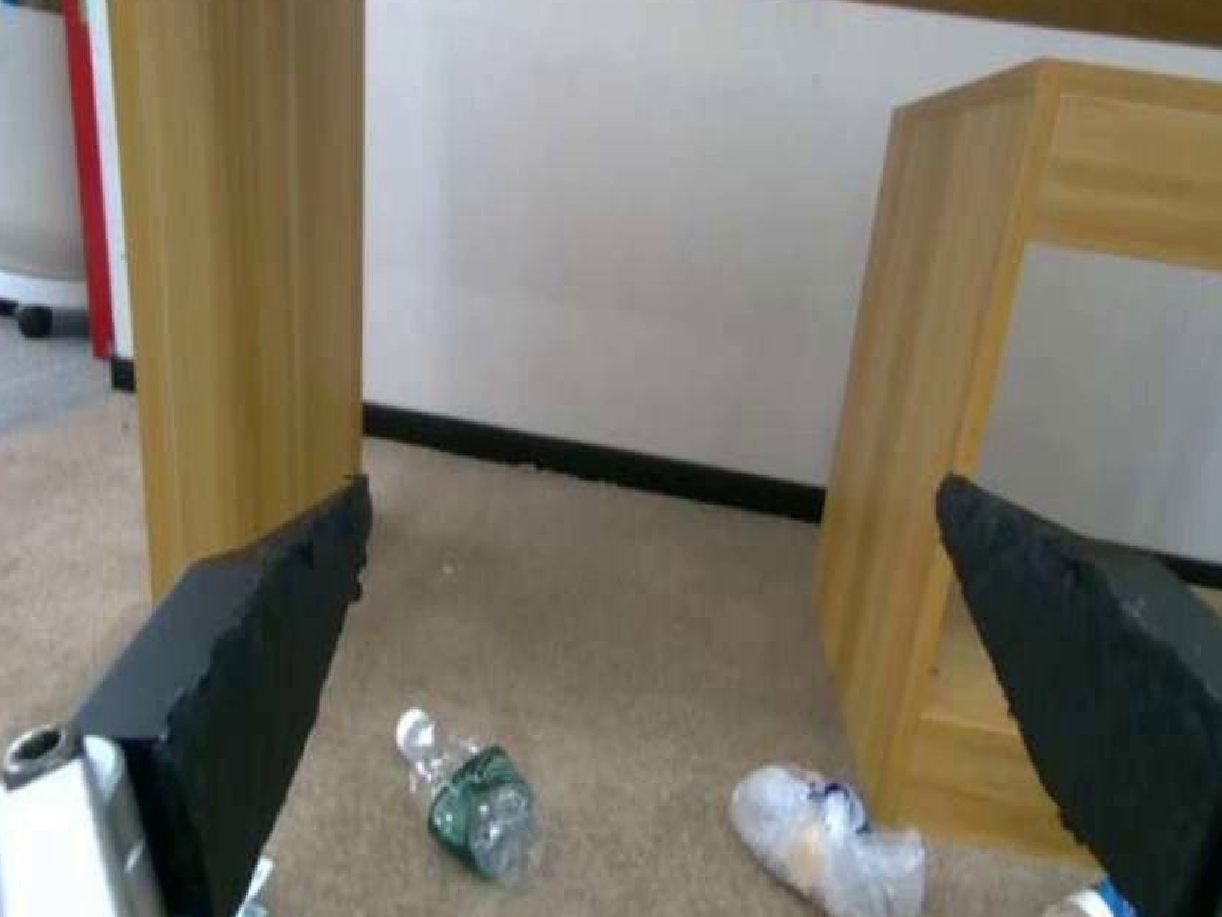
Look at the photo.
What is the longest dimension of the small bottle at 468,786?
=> 15.4 centimeters
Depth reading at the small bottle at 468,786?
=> 53.9 centimeters
